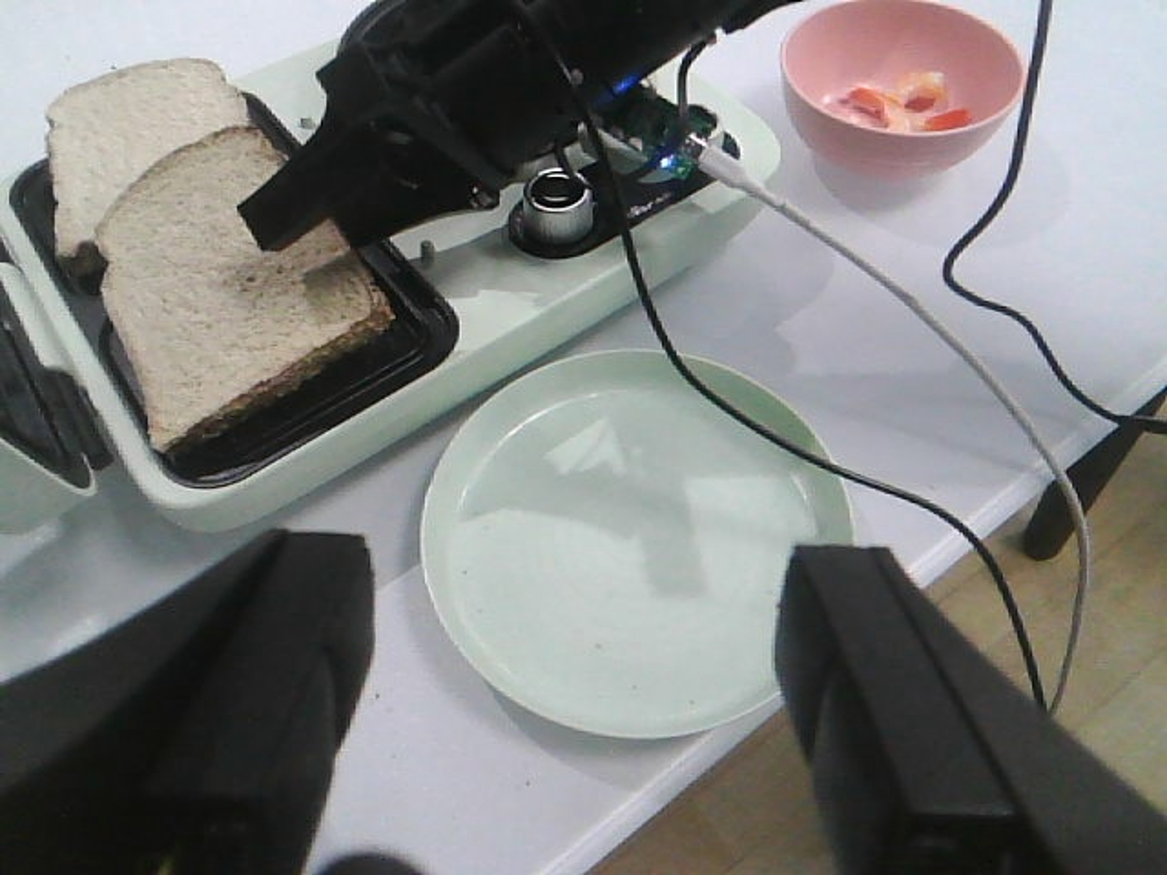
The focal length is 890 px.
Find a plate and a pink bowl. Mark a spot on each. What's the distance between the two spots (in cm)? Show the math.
Plate: pixel (609, 527), depth ≈ 40.0 cm
Pink bowl: pixel (852, 44), depth ≈ 55.5 cm
Difference in the image plane ≈ 31.6 cm
Depth difference = 55.5 − 40.0 = 15.5 cm
Straight-line distance = √(difference in the image plane² + depth difference²) = √(31.6² + 15.5²) = 35.2 cm
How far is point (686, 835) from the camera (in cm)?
103.3
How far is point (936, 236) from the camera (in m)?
0.51
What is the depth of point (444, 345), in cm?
39.4
